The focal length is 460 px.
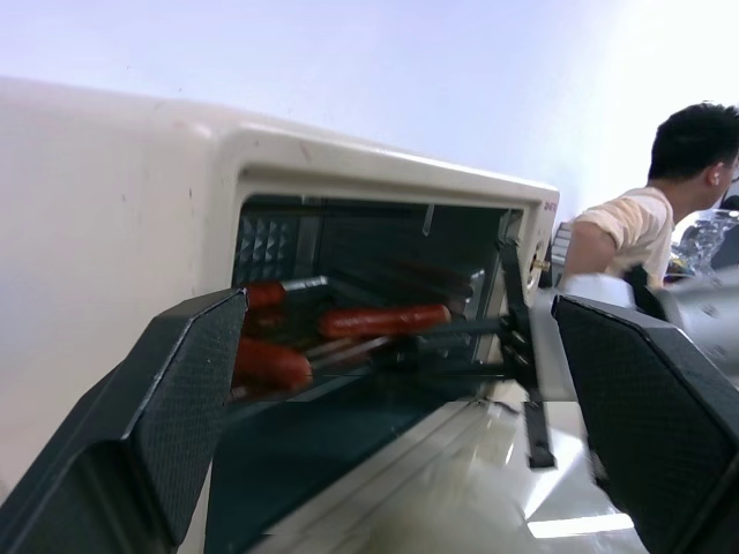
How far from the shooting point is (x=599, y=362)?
85 millimetres

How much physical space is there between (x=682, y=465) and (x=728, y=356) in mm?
180

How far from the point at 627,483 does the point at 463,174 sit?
0.17 m

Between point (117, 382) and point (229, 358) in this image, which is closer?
point (117, 382)

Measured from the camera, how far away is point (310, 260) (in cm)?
45.7

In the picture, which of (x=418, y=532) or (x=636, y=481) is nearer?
(x=636, y=481)

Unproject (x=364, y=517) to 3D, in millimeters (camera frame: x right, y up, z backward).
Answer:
(-3, -136, -256)

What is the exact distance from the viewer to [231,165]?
11.6 centimetres

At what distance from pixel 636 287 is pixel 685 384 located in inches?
7.38

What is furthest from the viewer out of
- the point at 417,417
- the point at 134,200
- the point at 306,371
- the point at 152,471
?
the point at 417,417

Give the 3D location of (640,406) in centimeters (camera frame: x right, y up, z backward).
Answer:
(4.3, -2.0, -7.1)

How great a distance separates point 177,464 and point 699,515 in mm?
74

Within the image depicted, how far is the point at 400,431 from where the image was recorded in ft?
1.10

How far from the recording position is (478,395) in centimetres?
38.9

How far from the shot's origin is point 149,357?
0.07 m

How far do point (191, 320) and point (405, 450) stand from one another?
27.3 centimetres

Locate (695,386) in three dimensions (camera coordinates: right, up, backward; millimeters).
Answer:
(46, -15, -63)

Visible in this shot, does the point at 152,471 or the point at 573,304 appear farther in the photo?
the point at 573,304

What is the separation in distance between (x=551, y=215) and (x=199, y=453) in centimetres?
35.8

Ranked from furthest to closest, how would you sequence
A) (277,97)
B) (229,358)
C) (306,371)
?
(277,97)
(306,371)
(229,358)

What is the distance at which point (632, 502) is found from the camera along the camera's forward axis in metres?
0.07

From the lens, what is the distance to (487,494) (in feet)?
0.99

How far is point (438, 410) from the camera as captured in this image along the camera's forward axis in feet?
1.21
